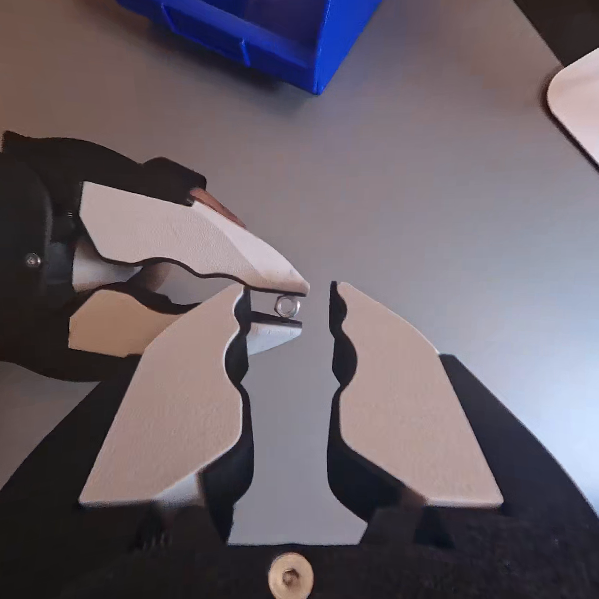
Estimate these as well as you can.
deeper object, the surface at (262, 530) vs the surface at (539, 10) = surface at (539, 10)
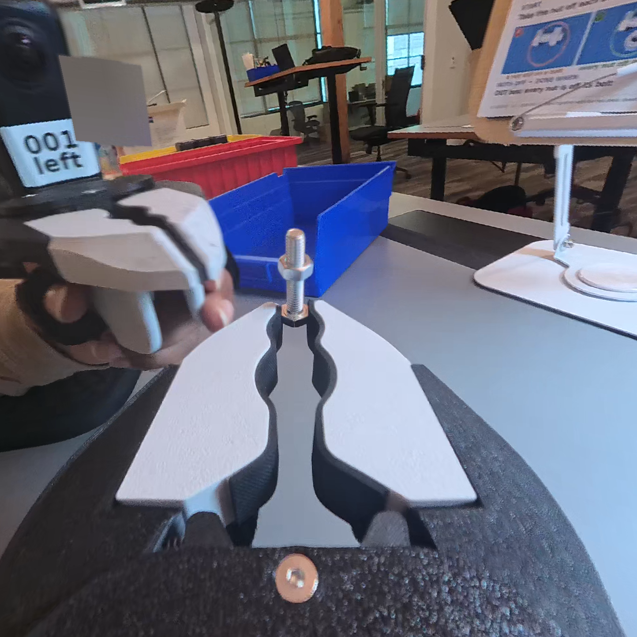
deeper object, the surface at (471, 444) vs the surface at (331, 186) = surface at (331, 186)
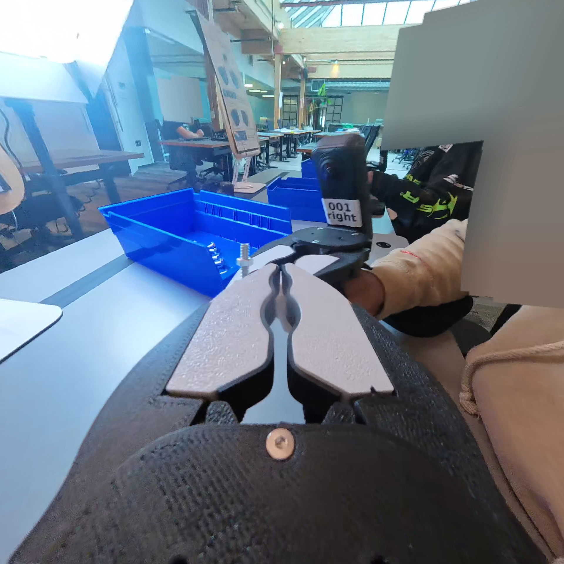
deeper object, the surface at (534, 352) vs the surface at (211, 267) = surface at (211, 267)
